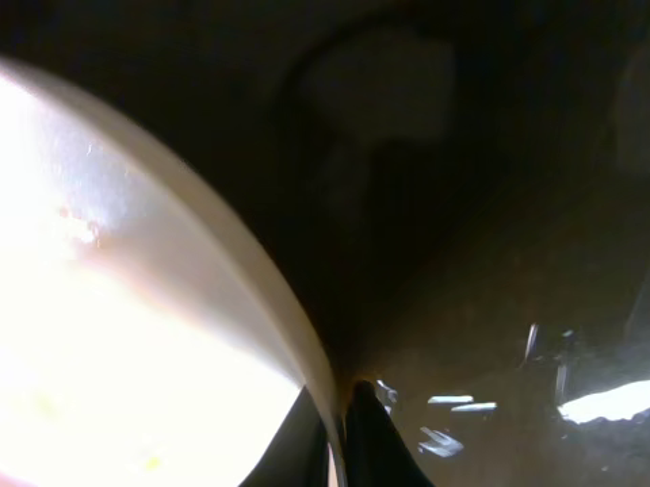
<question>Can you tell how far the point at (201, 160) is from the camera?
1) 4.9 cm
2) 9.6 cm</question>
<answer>2</answer>
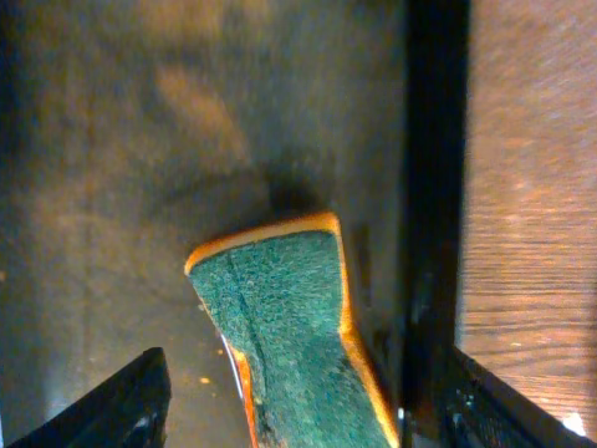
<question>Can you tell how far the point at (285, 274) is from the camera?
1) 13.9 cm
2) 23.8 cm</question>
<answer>1</answer>
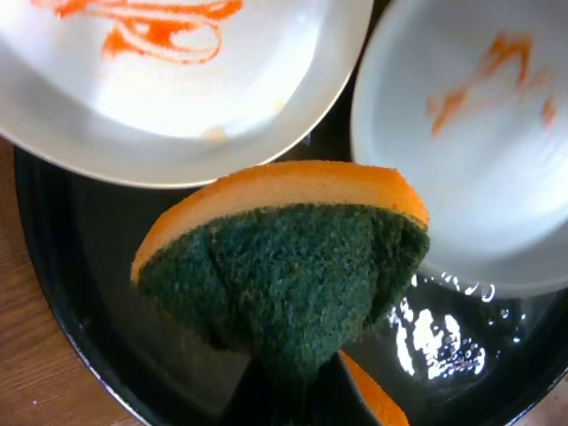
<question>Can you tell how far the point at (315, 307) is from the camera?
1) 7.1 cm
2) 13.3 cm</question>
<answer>1</answer>
